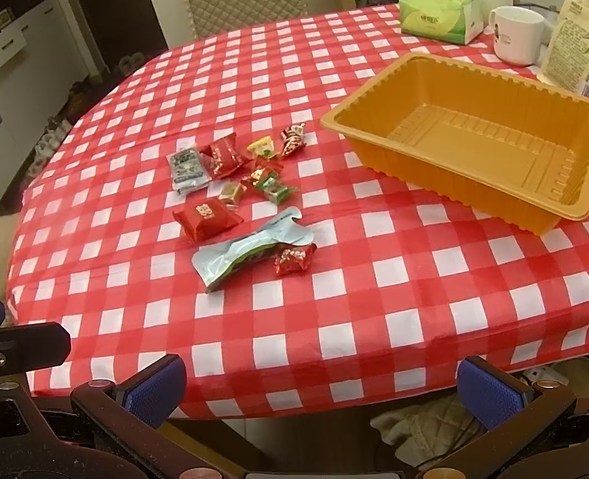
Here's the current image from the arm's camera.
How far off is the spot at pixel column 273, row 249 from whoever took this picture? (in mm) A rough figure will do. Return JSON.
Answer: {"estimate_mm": 408}
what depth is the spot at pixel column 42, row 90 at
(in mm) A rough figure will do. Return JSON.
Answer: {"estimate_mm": 2446}
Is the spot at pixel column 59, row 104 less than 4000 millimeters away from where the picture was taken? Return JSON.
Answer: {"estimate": true}
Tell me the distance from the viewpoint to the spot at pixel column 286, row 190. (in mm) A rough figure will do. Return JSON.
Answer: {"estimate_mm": 448}
